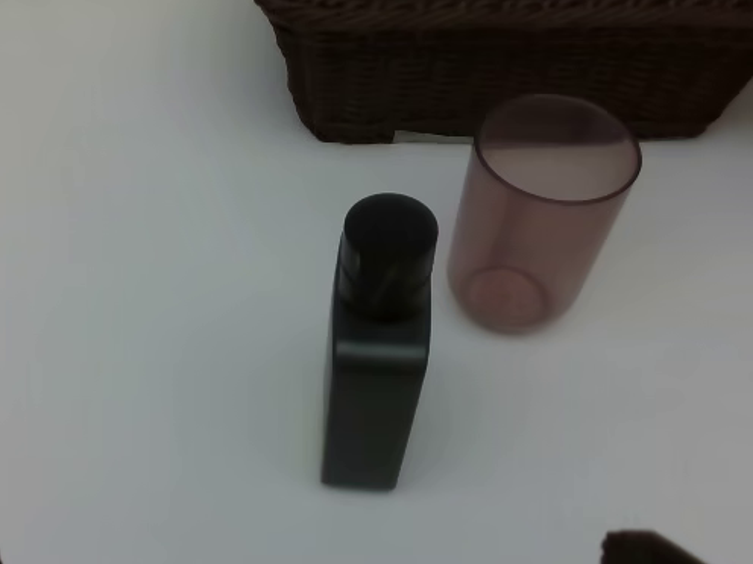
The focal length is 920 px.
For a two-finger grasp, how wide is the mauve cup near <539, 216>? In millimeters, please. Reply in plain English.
The mauve cup near <539, 216> measures 61 mm across.
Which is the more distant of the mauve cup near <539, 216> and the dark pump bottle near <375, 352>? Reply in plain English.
Of the mauve cup near <539, 216> and the dark pump bottle near <375, 352>, the more remote from the camera is the mauve cup.
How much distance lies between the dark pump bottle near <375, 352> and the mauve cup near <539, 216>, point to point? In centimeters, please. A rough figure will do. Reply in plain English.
The mauve cup near <539, 216> lies at a distance from the dark pump bottle near <375, 352> of about 10 cm.
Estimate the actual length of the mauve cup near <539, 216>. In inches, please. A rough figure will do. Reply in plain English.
The longest measurement of the mauve cup near <539, 216> is around 4 in.
